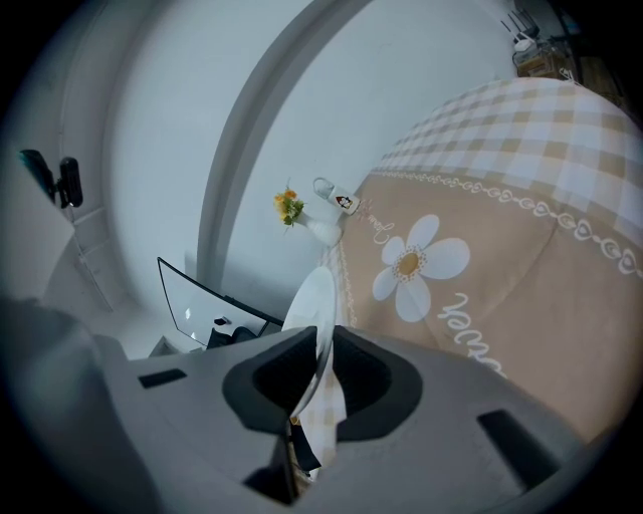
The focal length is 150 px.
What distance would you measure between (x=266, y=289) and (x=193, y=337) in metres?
1.058

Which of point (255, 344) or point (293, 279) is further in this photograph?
point (293, 279)

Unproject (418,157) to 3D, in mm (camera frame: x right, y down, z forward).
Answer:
(259, -255, 326)

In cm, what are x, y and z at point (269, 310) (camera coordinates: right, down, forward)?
(-44.7, 50.6, 121.5)

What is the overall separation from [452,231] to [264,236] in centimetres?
90.8

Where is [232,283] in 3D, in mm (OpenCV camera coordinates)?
(-708, 252, 1088)

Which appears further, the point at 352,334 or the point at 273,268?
the point at 273,268

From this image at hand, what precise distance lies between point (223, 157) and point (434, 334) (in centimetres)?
96.5

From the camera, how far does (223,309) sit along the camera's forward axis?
82.5 centimetres

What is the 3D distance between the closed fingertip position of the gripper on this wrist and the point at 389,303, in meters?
0.166

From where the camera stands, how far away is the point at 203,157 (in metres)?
0.549

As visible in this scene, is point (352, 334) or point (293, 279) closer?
point (352, 334)

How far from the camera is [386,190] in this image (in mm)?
428

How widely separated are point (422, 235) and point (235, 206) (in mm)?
927

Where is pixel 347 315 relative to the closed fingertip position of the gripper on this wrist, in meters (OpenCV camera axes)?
(0.063, 0.088, 0.210)

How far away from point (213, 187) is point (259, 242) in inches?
16.57

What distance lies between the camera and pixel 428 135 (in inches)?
12.38

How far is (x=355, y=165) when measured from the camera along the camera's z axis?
2.225 feet

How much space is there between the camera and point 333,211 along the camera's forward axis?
2.655ft

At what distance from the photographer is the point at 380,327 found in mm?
214

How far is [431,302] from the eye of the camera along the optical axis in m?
0.157

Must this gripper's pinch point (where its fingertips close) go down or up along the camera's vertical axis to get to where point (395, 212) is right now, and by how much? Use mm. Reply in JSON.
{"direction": "up", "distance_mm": 147}

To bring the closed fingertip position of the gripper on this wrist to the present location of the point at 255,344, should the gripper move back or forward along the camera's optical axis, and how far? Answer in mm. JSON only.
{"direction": "back", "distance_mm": 35}

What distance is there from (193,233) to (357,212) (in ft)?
3.032

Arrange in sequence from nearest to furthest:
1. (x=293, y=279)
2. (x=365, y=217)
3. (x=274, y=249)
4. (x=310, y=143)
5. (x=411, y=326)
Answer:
(x=411, y=326)
(x=365, y=217)
(x=310, y=143)
(x=274, y=249)
(x=293, y=279)

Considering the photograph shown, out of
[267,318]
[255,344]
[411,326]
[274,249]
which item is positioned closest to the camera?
[255,344]

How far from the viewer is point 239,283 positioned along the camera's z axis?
3.565ft
